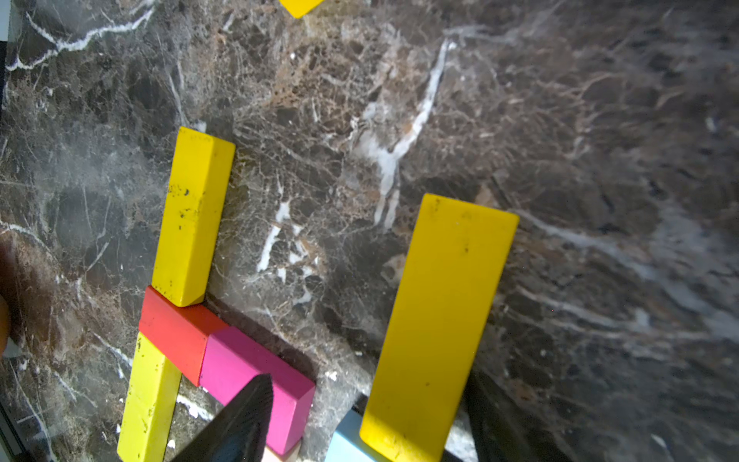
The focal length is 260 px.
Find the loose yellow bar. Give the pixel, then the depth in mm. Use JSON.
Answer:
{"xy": [440, 328], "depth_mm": 87}

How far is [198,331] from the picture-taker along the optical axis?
0.450 feet

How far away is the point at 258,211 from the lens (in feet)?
0.454

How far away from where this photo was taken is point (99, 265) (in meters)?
0.210

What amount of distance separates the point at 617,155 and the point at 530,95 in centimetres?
3.1

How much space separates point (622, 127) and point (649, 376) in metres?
0.070

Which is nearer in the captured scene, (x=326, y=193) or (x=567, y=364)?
(x=567, y=364)

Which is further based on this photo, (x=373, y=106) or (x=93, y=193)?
(x=93, y=193)

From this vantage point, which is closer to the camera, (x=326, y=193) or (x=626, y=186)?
(x=626, y=186)

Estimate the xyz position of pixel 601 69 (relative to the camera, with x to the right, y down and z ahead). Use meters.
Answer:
(0.073, -0.048, 0.080)

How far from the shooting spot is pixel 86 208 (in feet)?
0.710

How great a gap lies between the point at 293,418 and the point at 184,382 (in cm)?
10.2

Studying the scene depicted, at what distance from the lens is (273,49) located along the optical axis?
13.2 cm

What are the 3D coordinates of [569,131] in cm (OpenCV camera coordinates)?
(6.6, -3.2, 8.3)

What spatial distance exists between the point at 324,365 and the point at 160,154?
16.7cm

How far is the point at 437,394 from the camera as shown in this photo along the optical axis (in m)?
0.088

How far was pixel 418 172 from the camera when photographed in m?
0.103

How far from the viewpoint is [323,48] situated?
0.120 m
